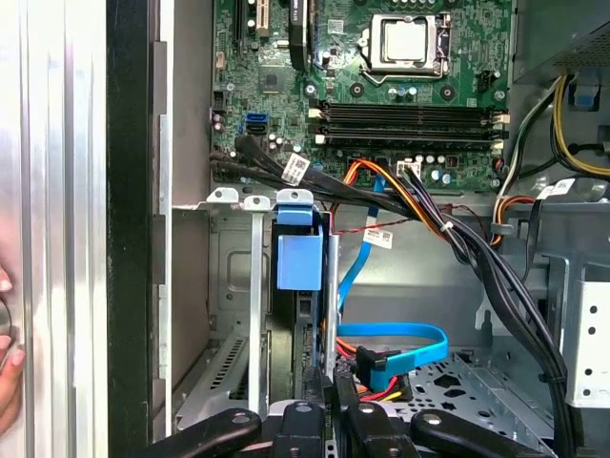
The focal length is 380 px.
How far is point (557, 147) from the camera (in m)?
0.286
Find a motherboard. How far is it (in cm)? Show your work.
Location: (395, 83)
Edges: (213, 96), (507, 96)
Apparent size = 507 − 213 = 294 px
Physical size ≈ 24.0 cm
Distance from the camera = focal length × physical size ÷ apparent size = 380 × 24.0 ÷ 294 = 31.0 cm
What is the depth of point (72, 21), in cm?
33.0
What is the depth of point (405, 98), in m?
0.310
